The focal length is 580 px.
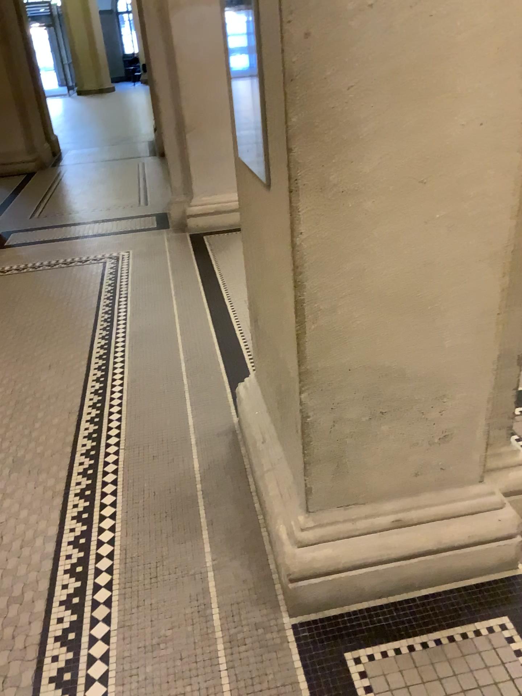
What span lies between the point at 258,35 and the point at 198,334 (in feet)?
7.32

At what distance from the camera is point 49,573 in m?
1.89

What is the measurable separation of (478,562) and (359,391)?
0.72m

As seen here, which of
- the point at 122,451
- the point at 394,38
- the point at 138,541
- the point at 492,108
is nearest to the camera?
the point at 394,38

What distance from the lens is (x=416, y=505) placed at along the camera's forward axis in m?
1.69

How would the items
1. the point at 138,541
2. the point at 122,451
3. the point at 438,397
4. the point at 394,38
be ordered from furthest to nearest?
the point at 122,451 > the point at 138,541 > the point at 438,397 > the point at 394,38

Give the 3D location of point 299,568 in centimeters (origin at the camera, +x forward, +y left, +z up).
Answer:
(163, -11, -64)

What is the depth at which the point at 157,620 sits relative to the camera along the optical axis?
1717 millimetres

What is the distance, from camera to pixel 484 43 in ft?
3.80

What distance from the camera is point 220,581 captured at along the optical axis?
1.82 m

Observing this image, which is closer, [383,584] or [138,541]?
[383,584]

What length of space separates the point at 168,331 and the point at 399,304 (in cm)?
222

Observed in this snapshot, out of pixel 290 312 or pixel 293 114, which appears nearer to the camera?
pixel 293 114

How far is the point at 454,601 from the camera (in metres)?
1.69

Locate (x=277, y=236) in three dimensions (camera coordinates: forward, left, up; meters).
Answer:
(1.48, -0.04, 0.27)

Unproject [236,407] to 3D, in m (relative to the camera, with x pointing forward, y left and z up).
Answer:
(2.64, 0.11, -0.31)

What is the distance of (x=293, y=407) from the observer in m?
1.52

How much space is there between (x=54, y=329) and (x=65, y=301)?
0.44m

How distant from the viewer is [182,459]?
7.83ft

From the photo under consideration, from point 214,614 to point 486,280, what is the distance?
4.01 feet

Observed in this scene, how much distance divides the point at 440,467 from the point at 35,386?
7.03ft

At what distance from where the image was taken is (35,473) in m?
2.37

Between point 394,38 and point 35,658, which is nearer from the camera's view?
point 394,38
